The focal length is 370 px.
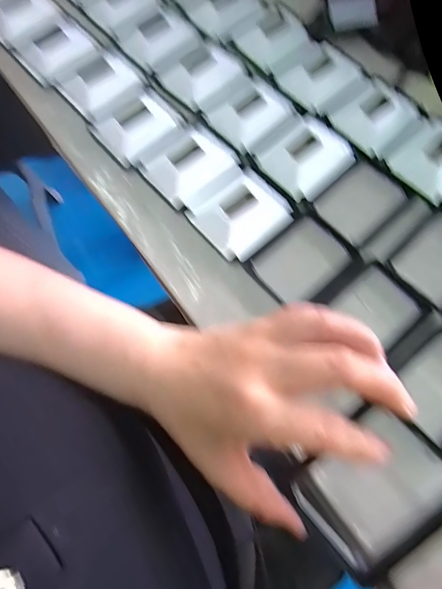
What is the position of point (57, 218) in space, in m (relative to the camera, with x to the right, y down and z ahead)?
(-0.534, -0.247, 1.213)

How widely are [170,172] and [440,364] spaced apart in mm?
271

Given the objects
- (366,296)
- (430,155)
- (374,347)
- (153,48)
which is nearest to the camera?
(374,347)

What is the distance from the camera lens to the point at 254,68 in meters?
0.385

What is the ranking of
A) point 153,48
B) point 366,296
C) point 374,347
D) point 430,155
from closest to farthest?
point 374,347 < point 366,296 < point 430,155 < point 153,48

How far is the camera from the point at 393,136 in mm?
344

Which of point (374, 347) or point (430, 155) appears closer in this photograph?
point (374, 347)

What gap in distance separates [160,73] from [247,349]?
325 millimetres

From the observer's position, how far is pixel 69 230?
124.8cm

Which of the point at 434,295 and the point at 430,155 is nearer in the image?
the point at 434,295

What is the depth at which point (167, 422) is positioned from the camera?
0.680ft

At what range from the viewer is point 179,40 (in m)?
0.390

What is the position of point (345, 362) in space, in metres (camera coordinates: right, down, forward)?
(0.059, 0.032, 0.176)

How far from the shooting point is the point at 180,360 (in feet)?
0.669

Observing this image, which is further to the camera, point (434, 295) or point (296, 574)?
point (296, 574)

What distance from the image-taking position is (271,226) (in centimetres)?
31.7

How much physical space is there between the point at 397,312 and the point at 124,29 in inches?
15.85

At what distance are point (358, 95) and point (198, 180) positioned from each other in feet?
0.597

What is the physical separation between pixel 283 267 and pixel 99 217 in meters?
1.080

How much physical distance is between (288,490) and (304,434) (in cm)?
5.8

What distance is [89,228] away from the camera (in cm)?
126.5

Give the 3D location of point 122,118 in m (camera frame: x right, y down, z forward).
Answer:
(-0.095, -0.170, 0.358)

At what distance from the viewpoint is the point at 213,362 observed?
7.56 inches
